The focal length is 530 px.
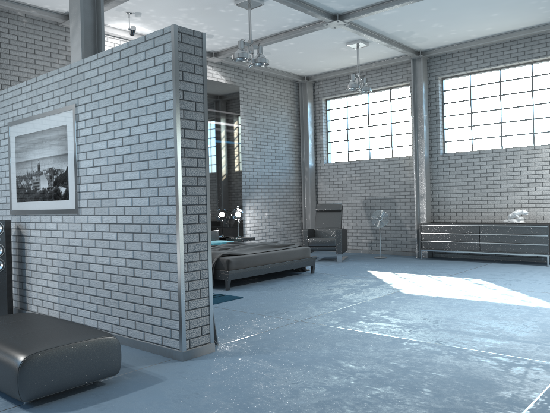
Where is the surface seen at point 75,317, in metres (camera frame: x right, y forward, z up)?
(-1.87, 4.98, -1.04)

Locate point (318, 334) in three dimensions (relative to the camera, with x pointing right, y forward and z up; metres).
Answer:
(0.38, 4.60, -1.11)

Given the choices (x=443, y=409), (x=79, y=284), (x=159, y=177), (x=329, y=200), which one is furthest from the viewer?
(x=329, y=200)

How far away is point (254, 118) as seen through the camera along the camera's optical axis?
36.3 ft

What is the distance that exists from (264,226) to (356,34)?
14.7ft

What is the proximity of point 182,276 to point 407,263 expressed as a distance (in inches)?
247

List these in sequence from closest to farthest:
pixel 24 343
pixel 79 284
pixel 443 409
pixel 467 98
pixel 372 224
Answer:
1. pixel 443 409
2. pixel 24 343
3. pixel 79 284
4. pixel 467 98
5. pixel 372 224

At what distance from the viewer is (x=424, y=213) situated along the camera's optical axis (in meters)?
10.1

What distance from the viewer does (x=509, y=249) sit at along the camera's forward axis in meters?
8.86

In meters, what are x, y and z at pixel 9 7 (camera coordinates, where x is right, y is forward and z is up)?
(-3.58, 7.14, 2.69)

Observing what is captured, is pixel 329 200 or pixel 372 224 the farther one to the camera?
pixel 329 200

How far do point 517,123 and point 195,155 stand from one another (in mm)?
7381

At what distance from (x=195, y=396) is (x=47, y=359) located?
2.94ft

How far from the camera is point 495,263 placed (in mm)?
9038

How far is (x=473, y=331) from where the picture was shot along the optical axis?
4538 mm

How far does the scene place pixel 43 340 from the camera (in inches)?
129

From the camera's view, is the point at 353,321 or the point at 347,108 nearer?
the point at 353,321

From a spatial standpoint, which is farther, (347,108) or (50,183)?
(347,108)

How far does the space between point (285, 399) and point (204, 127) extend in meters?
2.11

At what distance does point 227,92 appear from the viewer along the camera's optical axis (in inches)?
404

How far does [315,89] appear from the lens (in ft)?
39.8

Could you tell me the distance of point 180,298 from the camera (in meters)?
3.92

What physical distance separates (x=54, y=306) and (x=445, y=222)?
7259 mm
